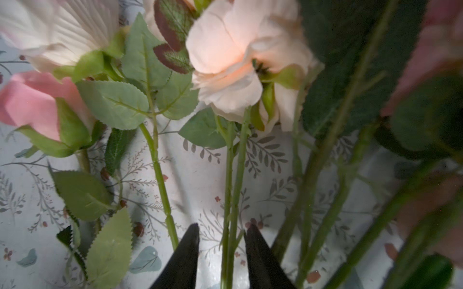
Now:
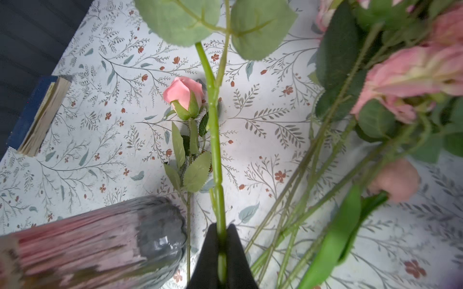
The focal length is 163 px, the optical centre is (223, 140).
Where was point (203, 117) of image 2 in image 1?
[110, 139]
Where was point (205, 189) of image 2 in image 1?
[139, 266]
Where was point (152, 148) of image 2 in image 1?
[39, 207]
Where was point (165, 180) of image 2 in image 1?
[72, 261]
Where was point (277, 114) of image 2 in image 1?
hidden
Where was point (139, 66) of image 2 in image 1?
out of view
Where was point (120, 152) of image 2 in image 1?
out of view
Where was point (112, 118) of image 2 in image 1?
out of view
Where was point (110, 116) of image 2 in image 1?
out of view
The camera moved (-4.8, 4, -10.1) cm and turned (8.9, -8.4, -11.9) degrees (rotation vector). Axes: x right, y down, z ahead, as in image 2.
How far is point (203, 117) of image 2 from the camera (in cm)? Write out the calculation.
Same point in image 1: (110, 139)
Lens distortion: small
With the camera's turn undone = (110, 139) rotated by (-8.9, 8.4, 11.9) degrees = (142, 144)
Shift in x = 142 - 203 = -61 px
Pixels from centre = 142 - 223 = -81 px
Depth = (focal length * move right - pixels from centre * move ahead) / shift = (163 * (-4.8) - (-81) * (-10.1)) / (-61) = (-782.4 - 818.1) / (-61) = -1600.5 / (-61) = 26.2 cm
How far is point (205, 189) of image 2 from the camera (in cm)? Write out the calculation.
Same point in image 1: (139, 266)
Lens distortion: small, but non-square pixels can throw off triangulation
Estimated depth ~ 23.2 cm
